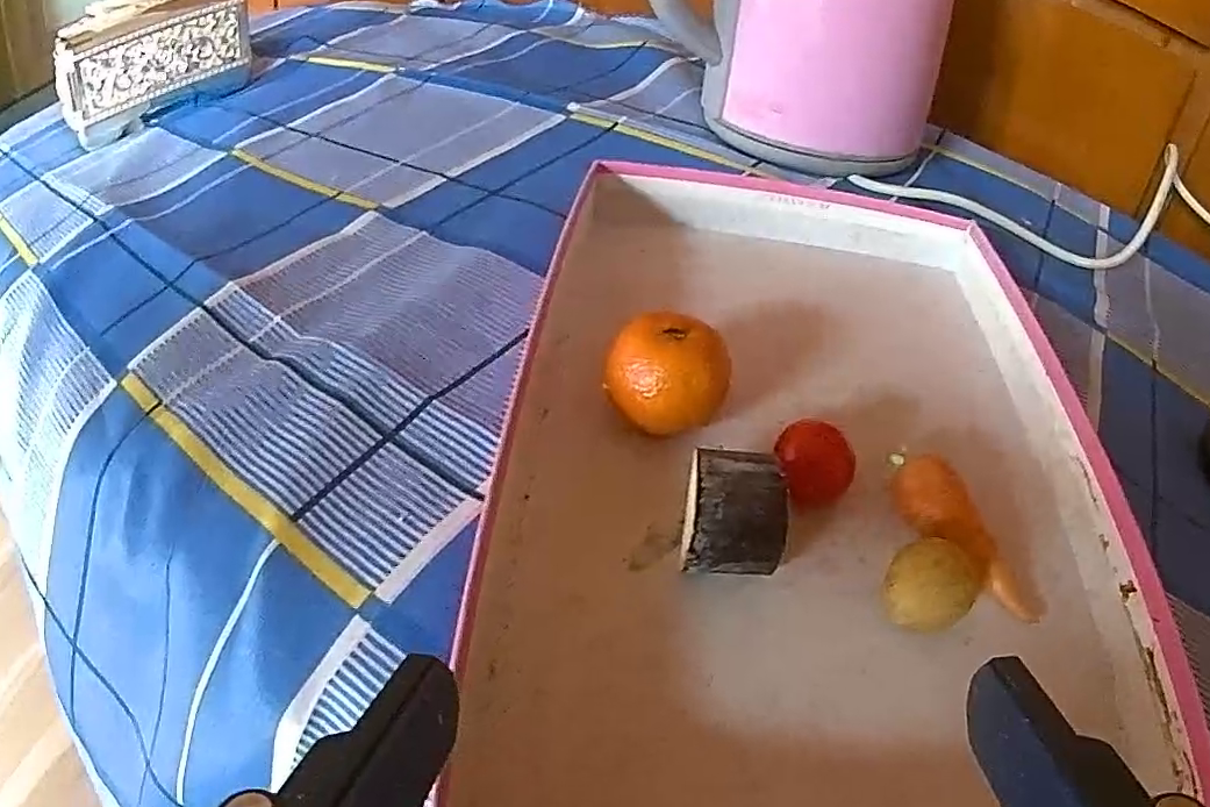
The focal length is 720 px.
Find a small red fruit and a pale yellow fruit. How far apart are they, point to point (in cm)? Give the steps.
Small red fruit: pixel (816, 456), depth: about 20.7 cm
Pale yellow fruit: pixel (932, 583), depth: about 18.2 cm
Difference across the image: about 4.4 cm
Depth difference = 20.7 - 18.2 = 2.5 cm
Distance = sqrt(difference across the image^2 + depth difference^2) = sqrt(4.4^2 + 2.5^2) = 5.1 cm
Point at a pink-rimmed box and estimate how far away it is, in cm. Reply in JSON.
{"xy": [687, 761], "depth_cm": 16.0}
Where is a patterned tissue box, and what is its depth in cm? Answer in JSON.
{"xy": [183, 42], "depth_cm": 37.5}
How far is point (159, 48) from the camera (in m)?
0.36
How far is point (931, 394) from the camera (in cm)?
26.6
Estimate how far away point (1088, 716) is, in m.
0.18
